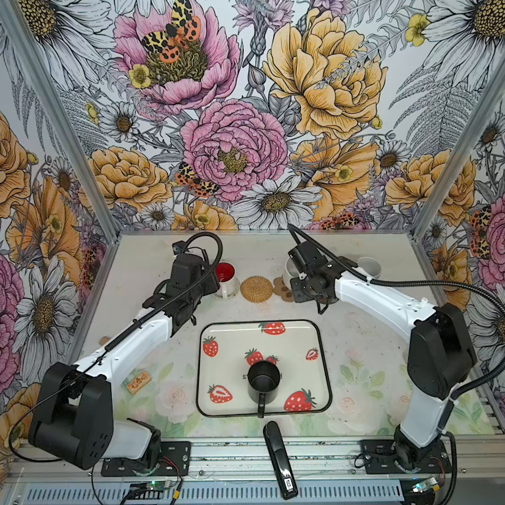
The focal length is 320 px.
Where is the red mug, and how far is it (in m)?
(228, 280), 0.992 m
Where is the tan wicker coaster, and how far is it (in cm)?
(257, 289), 107.0 cm
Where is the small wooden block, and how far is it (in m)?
(138, 378), 0.863 m
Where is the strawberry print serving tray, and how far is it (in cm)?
(227, 349), 93.1 cm
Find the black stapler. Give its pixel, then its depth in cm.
(278, 453), 71.6 cm
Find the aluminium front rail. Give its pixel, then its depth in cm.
(209, 457), 76.6 cm
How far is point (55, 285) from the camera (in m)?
0.923
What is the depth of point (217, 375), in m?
0.871
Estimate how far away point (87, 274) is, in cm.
110.0
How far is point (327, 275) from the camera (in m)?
0.646
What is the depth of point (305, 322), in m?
0.974
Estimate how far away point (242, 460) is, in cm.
76.4
